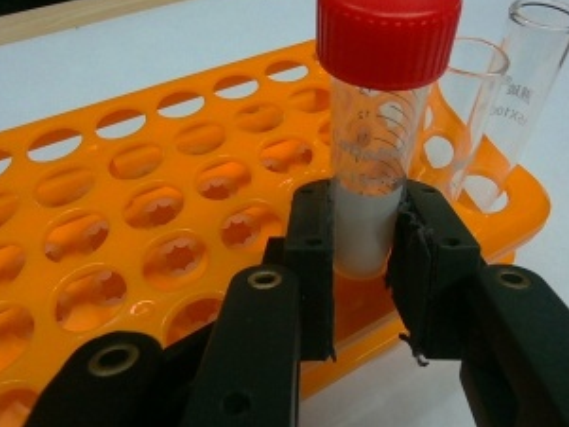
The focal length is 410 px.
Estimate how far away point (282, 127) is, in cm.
15.0
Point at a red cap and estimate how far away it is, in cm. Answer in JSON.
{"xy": [388, 16], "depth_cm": 4.8}
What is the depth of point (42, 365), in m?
0.096
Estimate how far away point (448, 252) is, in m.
0.073
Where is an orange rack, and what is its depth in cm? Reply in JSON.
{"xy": [103, 208], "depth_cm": 12.6}
